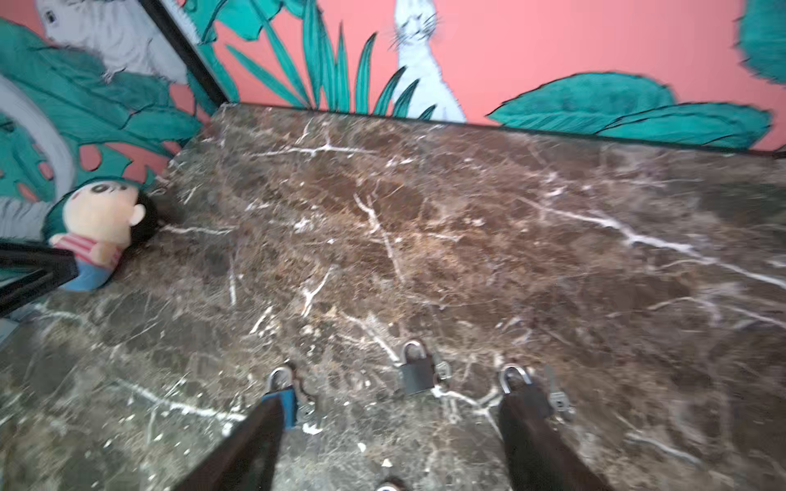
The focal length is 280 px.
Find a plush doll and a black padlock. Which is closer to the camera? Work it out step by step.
Plush doll: pixel (102, 219), depth ≈ 42.3 cm
Black padlock: pixel (416, 369), depth ≈ 28.6 cm
Depths: 28.6 < 42.3
Closer: black padlock
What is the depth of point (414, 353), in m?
0.306
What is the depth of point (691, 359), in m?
0.254
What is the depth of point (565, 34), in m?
0.351
